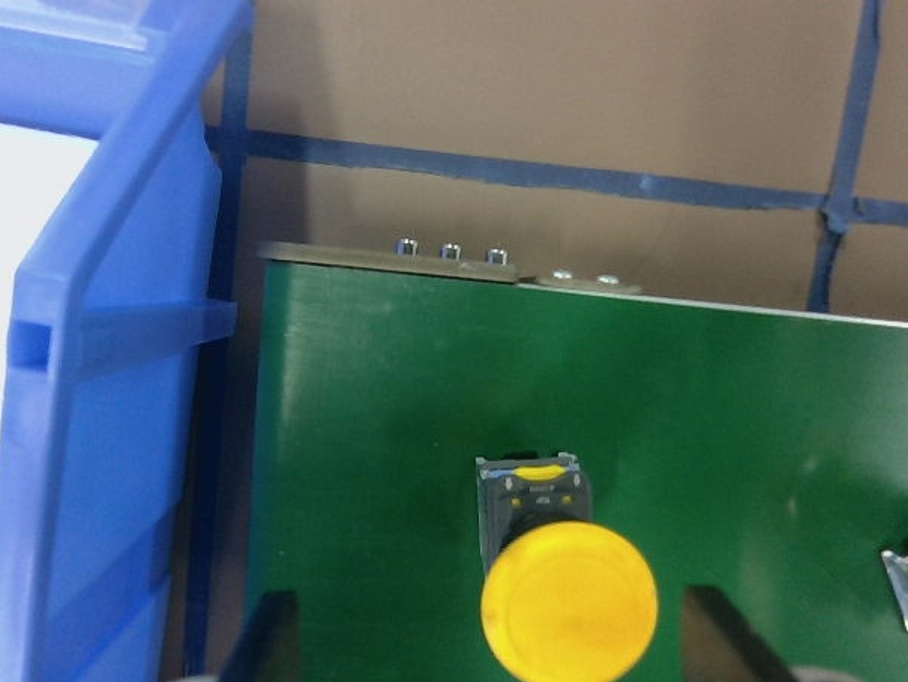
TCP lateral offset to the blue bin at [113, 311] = Left by 9.5 centimetres
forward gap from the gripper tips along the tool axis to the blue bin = 2.6 centimetres
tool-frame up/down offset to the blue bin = Up by 6.8 centimetres
